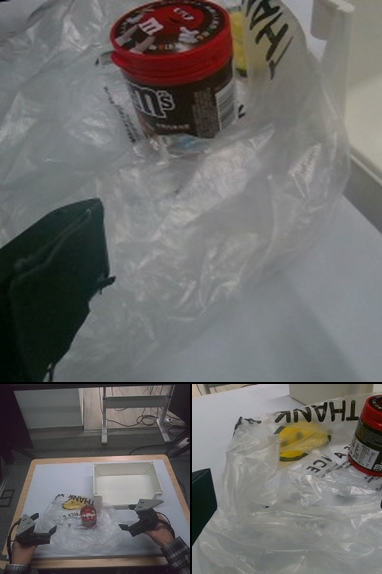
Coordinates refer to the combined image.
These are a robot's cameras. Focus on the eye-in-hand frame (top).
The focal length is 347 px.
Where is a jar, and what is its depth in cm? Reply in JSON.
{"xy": [175, 67], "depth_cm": 16.9}
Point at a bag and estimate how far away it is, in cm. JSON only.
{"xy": [168, 215], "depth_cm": 15.9}
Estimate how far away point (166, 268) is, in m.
0.14
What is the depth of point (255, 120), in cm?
22.2
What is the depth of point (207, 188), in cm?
16.8
